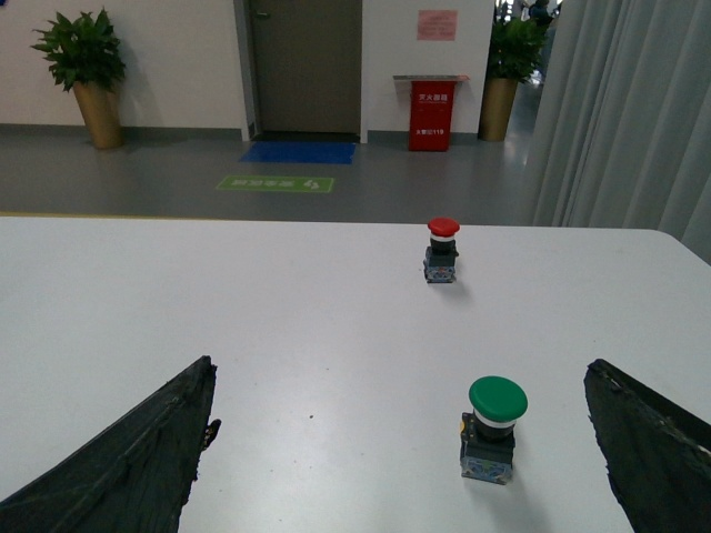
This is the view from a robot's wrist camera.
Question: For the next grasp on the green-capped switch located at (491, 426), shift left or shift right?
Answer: right

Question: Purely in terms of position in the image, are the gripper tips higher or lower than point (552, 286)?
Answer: lower

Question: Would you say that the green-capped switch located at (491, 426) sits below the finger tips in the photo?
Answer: yes

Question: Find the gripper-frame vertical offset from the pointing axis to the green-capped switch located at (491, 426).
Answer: down 15.8 centimetres

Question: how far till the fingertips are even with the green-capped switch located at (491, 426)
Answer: 11.9 centimetres

